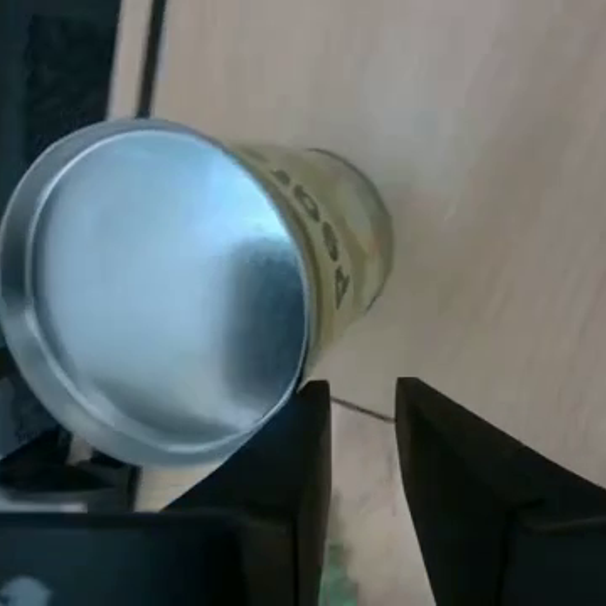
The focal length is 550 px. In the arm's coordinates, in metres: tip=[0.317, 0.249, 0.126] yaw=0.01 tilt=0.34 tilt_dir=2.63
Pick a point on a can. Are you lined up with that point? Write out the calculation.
Can: pixel (196, 246)
Going straight down, the gripper lands at: (410, 323)
Gap right in the image ≈ -0.028 m
Gap up in the image ≈ 0.032 m
Image right, in the arm's axes = (cos(yaw), sin(yaw)) = (cos(0.01), sin(0.01)) = (1.000, 0.010)
Image up, in the arm's axes = (-sin(yaw), cos(yaw)) = (-0.010, 1.000)
Move = gap right * image right + gap up * image up = -0.028 * (1.000, 0.010) + 0.032 * (-0.010, 1.000) = (-0.028, 0.032) m
New position = tip + move = (0.317, 0.249) + (-0.028, 0.032) = (0.289, 0.281) m
Length of the move = sqrt((-0.028)^2 + 0.032^2) = 0.043 m
Lined up (within 0.02 m)? 0.043 >= 0.02, so no
